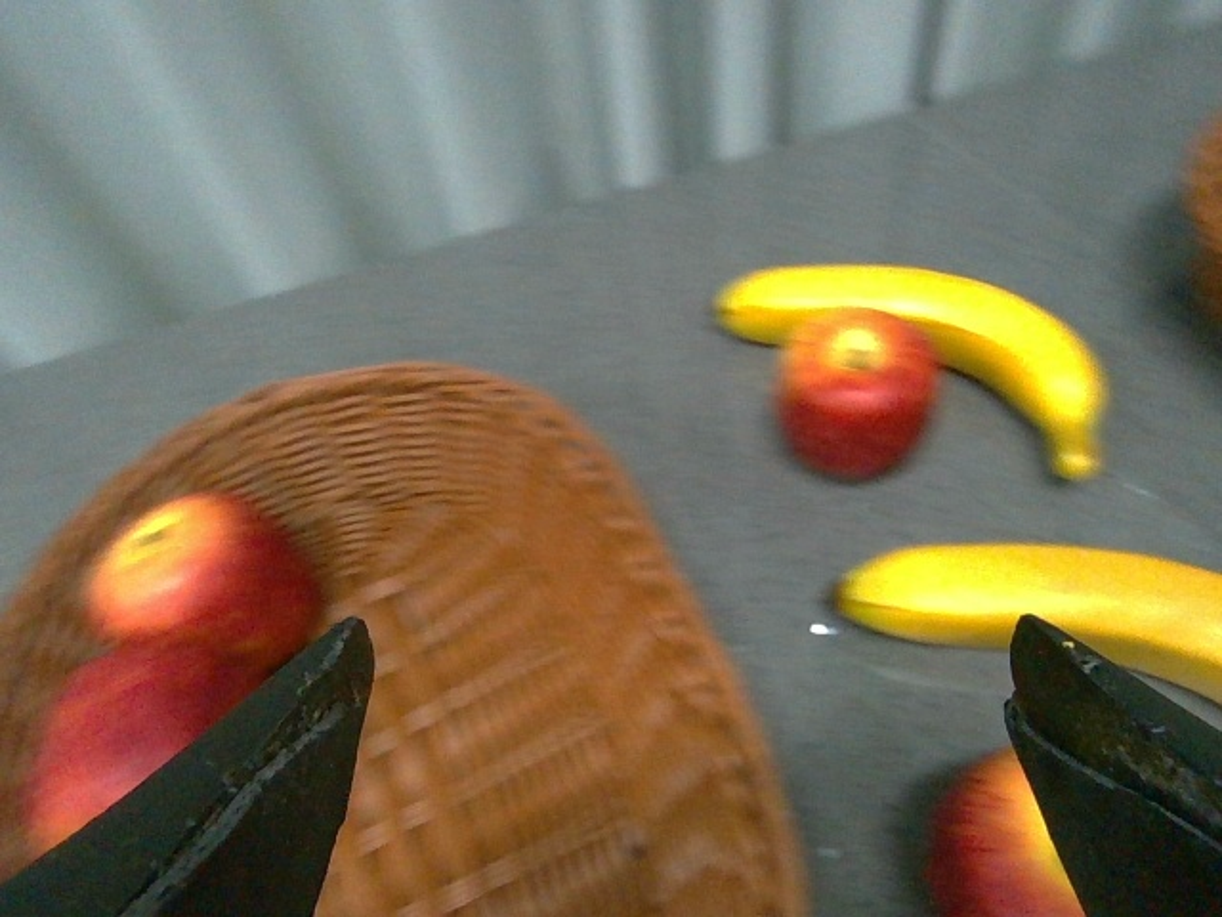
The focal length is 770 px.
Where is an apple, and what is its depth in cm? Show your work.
Location: (860, 367)
Edge pixels: (843, 479), (867, 310)
Span in the image = sqrt((867 - 843)**2 + (479 - 310)**2) = 171 px
Real span ~ 7.3 cm
Depth = focal length * real span / span in the image = 770 * 7.3 / 171 = 32.9 cm
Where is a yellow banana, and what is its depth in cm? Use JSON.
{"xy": [990, 335], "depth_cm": 35.3}
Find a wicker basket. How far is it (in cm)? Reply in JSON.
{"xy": [566, 759], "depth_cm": 26.8}
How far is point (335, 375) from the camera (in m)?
0.34
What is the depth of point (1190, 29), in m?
0.59
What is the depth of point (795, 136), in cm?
57.9
